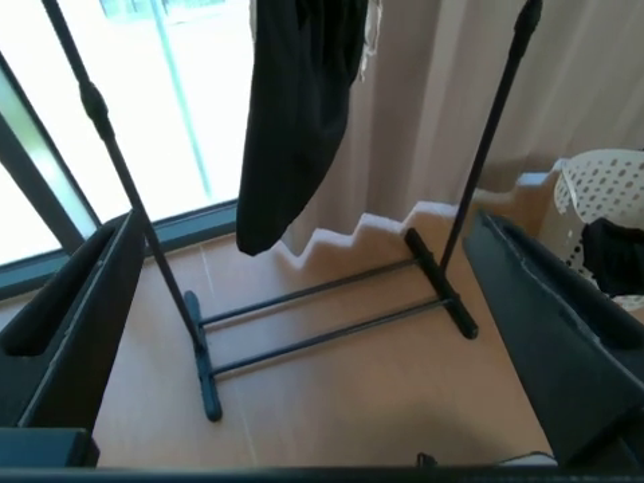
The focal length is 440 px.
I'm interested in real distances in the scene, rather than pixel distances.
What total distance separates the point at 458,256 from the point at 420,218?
0.654 ft

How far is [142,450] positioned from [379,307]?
0.770 metres

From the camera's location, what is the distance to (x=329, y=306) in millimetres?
1367

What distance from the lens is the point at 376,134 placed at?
129.0 centimetres

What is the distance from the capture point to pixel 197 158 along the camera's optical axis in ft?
4.490

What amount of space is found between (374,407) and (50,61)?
3.881 feet

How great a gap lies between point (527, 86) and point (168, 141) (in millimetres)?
1046

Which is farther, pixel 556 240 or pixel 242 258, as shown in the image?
pixel 242 258

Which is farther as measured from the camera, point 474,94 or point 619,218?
point 619,218

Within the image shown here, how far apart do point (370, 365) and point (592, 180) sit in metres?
0.862

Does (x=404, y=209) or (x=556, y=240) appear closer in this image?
(x=556, y=240)

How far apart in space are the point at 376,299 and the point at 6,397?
4.291 ft

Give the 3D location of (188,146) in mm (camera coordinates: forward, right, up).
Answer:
(1324, -418, 294)

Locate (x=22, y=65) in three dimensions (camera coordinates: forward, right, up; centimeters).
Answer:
(94.7, -70.0, 41.3)

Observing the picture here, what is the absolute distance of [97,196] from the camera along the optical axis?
1.314m

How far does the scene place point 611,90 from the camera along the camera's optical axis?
1.449m

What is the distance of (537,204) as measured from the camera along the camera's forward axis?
1.625 metres

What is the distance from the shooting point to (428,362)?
125.6cm

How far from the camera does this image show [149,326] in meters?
1.314

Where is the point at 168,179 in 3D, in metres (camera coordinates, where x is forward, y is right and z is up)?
(1.386, -0.505, 0.204)

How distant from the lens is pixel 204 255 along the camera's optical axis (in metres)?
1.486
